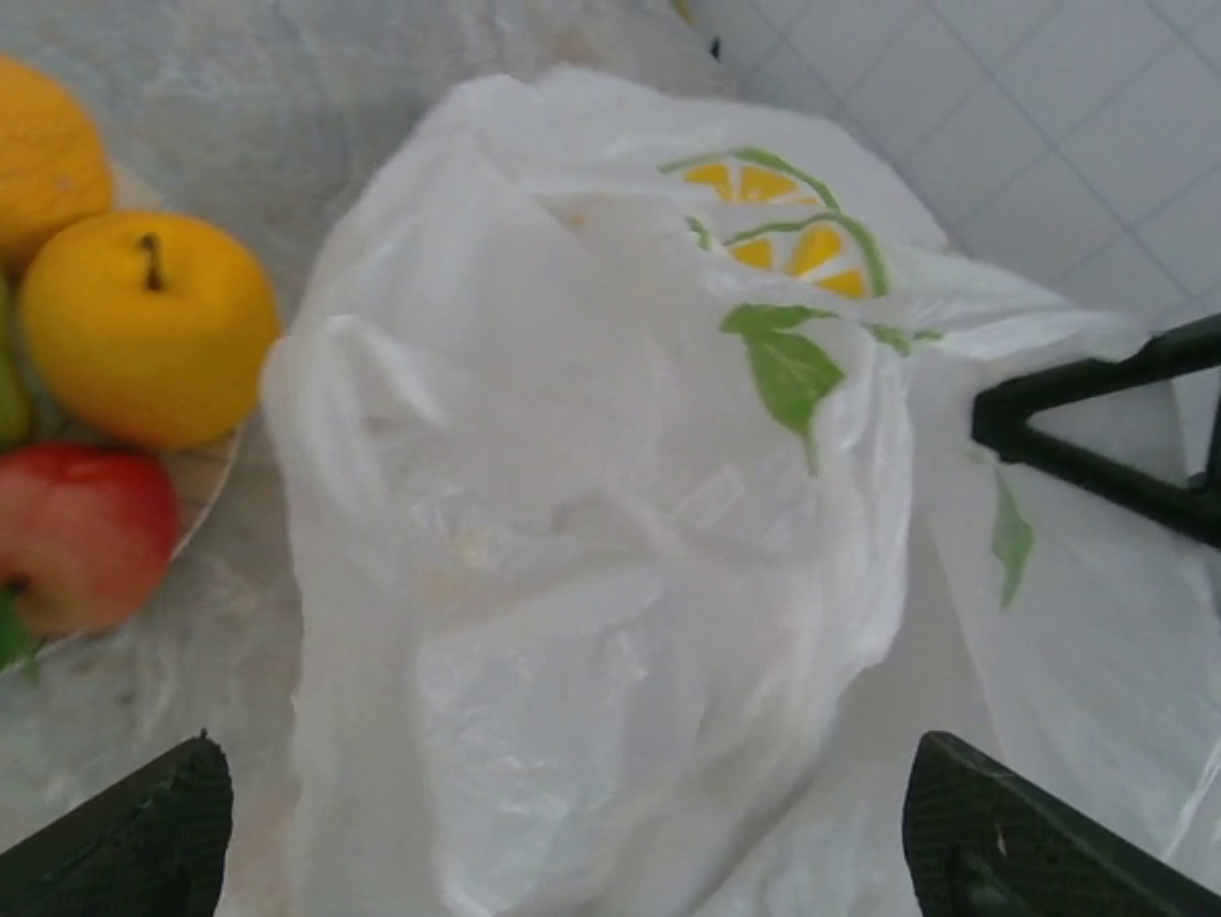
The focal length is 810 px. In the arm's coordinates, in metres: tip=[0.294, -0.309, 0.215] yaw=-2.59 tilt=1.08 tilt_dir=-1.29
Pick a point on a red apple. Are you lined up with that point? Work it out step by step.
Red apple: at (65, 526)
Where the gripper would land if lowered straight down: (272, 904)
Offset right in the picture ≈ -0.082 m
Offset up in the picture ≈ 0.089 m
Picture right, in the arm's axes = (cos(yaw), sin(yaw)) = (cos(-2.59), sin(-2.59)) = (-0.852, -0.524)
Picture up, in the arm's axes = (-sin(yaw), cos(yaw)) = (0.524, -0.852)
Move = offset right · picture right + offset up · picture up = -0.082 · (-0.852, -0.524) + 0.089 · (0.524, -0.852) = (0.116, -0.033) m
Target = tip + move = (0.294, -0.309) + (0.116, -0.033) = (0.410, -0.342) m
Distance to move = √(0.116² + (-0.033)²) = 0.121 m
Lined up (within 0.02 m)? 0.121 ≥ 0.02, so no
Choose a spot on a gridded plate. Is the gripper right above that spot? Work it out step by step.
Gridded plate: at (197, 470)
Where the gripper would land if lowered straight down: (272, 904)
Offset right in the picture ≈ -0.053 m
Offset up in the picture ≈ 0.141 m
Picture right, in the arm's axes = (cos(yaw), sin(yaw)) = (cos(-2.59), sin(-2.59)) = (-0.852, -0.524)
Picture up, in the arm's axes = (-sin(yaw), cos(yaw)) = (0.524, -0.852)
Move = offset right · picture right + offset up · picture up = -0.053 · (-0.852, -0.524) + 0.141 · (0.524, -0.852) = (0.119, -0.092) m
Target = tip + move = (0.294, -0.309) + (0.119, -0.092) = (0.413, -0.401) m
Distance to move = √(0.119² + (-0.092)²) = 0.150 m
Lined up (within 0.02 m)? 0.150 ≥ 0.02, so no
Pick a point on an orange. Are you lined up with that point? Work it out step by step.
Orange: at (147, 305)
Where the gripper would land if lowered straight down: (272, 904)
Offset right in the picture ≈ -0.077 m
Offset up in the picture ≈ 0.160 m
Picture right, in the arm's axes = (cos(yaw), sin(yaw)) = (cos(-2.59), sin(-2.59)) = (-0.852, -0.524)
Picture up, in the arm's axes = (-sin(yaw), cos(yaw)) = (0.524, -0.852)
Move = offset right · picture right + offset up · picture up = -0.077 · (-0.852, -0.524) + 0.160 · (0.524, -0.852) = (0.149, -0.096) m
Target = tip + move = (0.294, -0.309) + (0.149, -0.096) = (0.443, -0.405) m
Distance to move = √(0.149² + (-0.096)²) = 0.177 m
Lined up (within 0.02 m)? 0.177 ≥ 0.02, so no
